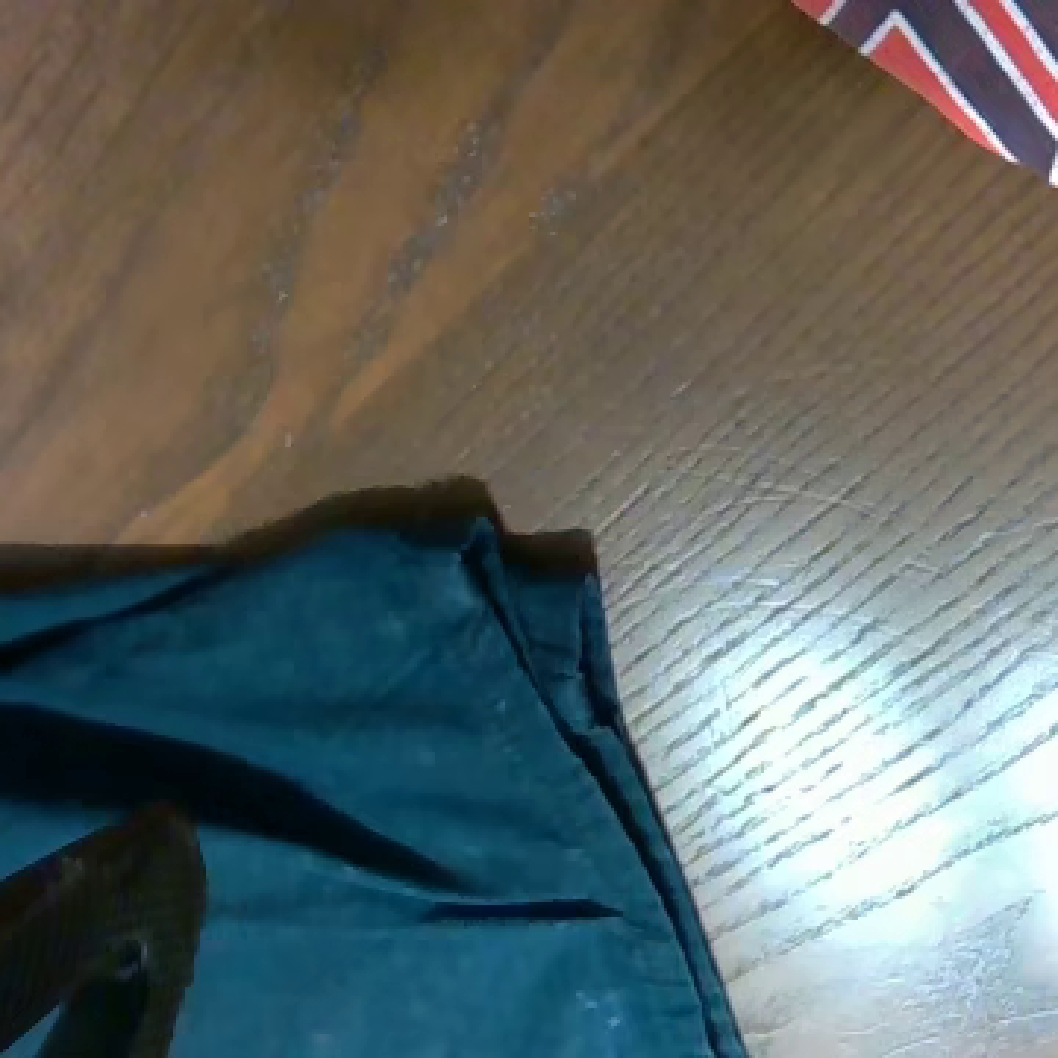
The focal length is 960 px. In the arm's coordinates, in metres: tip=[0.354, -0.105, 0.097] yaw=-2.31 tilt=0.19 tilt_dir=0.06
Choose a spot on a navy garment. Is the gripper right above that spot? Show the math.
Navy garment: pixel (348, 692)
Going straight down, the gripper lands at: (735, 539)
Gap right in the image ≈ -0.090 m
Gap up in the image ≈ -0.043 m
Image right, in the arm's axes = (cos(yaw), sin(yaw)) = (cos(-2.31), sin(-2.31)) = (-0.674, -0.739)
Image up, in the arm's axes = (-sin(yaw), cos(yaw)) = (0.739, -0.674)
Move = gap right · image right + gap up · image up = -0.090 · (-0.674, -0.739) + (-0.043) · (0.739, -0.674) = (0.029, 0.095) m
Target = tip + move = (0.354, -0.105) + (0.029, 0.095) = (0.383, -0.010) m
Length of the move = √(0.029² + 0.095²) = 0.099 m
Lined up (within 0.02 m)? 0.099 ≥ 0.02, so no
